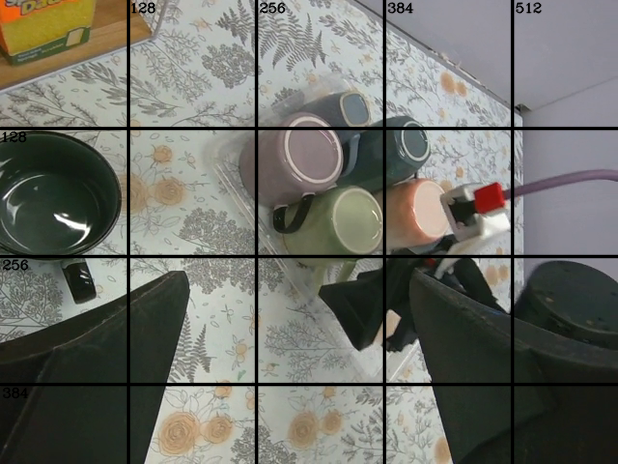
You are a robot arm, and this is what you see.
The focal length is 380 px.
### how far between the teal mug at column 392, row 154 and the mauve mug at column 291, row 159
128mm

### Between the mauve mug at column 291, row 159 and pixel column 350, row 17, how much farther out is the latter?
189mm

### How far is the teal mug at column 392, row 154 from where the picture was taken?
427mm

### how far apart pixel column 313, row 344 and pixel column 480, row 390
382mm

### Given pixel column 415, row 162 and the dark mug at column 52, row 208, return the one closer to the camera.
the dark mug at column 52, row 208

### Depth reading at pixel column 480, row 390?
91mm

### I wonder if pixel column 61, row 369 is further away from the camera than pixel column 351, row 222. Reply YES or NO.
NO

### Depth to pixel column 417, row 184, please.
462mm

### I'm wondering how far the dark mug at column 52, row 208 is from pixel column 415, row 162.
367mm

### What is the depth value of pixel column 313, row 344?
461mm

